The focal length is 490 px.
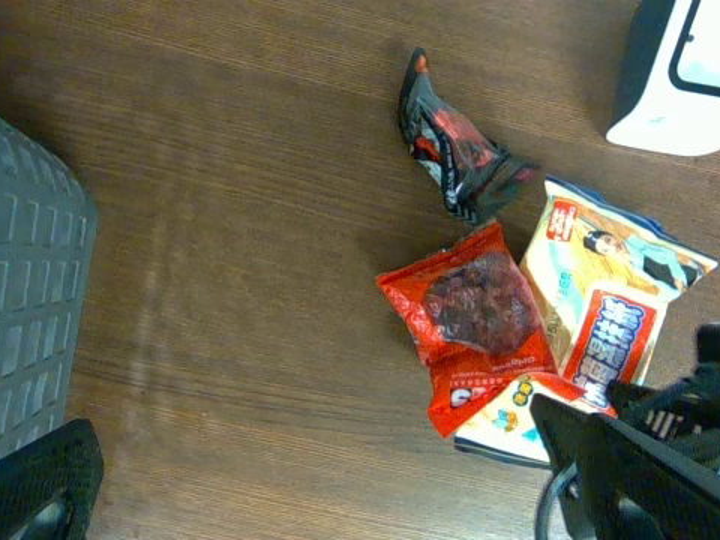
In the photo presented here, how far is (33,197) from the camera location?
10.27 inches

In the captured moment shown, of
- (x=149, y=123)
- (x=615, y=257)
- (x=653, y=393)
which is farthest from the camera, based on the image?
(x=149, y=123)

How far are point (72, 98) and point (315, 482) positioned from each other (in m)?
0.365

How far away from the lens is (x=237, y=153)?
38.7 cm

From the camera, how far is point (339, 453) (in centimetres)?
39.2

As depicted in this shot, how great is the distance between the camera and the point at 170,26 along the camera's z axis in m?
0.384

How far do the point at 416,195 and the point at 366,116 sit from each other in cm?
7.6

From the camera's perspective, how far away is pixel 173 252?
38.3cm

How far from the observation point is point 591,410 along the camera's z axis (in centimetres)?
35.9

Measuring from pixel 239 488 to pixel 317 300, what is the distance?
163 millimetres

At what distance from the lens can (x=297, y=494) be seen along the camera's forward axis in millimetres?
389

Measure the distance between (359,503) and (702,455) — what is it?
25.2 centimetres

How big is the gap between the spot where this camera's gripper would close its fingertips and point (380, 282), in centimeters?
27.3

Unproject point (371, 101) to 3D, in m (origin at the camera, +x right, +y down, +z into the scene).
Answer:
(0.009, -0.137, 0.395)

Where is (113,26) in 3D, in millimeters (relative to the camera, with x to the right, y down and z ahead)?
(-198, -196, 381)

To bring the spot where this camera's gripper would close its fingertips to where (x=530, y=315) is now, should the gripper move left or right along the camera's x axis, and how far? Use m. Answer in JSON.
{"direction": "right", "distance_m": 0.127}

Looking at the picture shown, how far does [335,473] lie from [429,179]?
0.250 m

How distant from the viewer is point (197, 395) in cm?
38.5

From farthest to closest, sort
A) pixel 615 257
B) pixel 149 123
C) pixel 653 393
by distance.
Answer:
pixel 149 123 → pixel 615 257 → pixel 653 393

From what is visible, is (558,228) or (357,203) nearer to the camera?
(558,228)

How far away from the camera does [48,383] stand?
0.318m

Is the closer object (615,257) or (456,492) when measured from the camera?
(615,257)

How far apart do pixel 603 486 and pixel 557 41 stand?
16.04 inches

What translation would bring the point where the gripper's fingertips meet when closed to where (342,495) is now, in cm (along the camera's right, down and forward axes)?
(-1.0, 14.9, 29.7)

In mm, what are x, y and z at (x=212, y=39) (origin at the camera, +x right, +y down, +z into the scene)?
(-119, -185, 386)

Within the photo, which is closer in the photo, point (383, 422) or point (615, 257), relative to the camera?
point (615, 257)

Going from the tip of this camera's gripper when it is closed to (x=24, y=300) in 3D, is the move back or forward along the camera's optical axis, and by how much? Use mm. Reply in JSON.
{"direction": "forward", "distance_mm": 172}
